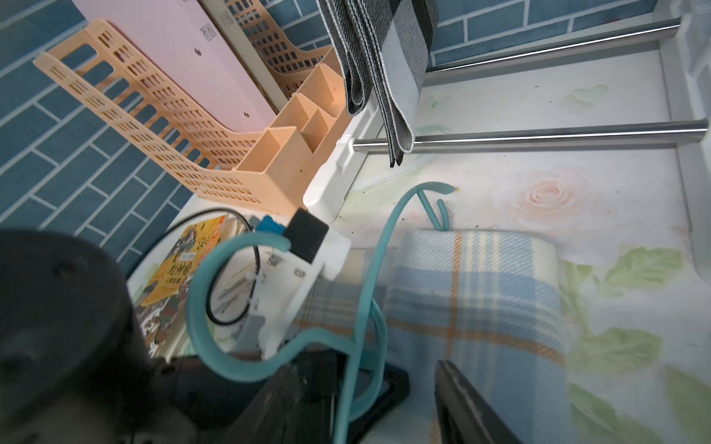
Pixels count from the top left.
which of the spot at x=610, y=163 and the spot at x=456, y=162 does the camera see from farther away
The spot at x=456, y=162.

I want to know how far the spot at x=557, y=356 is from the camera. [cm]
17.0 centimetres.

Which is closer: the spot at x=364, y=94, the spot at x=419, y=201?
The spot at x=364, y=94.

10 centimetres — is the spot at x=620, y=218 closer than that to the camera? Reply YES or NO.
NO.

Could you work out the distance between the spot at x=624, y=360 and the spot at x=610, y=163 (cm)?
17.9 centimetres.

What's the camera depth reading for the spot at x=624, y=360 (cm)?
17.1 centimetres.

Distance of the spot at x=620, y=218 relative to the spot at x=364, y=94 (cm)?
25.4 centimetres.

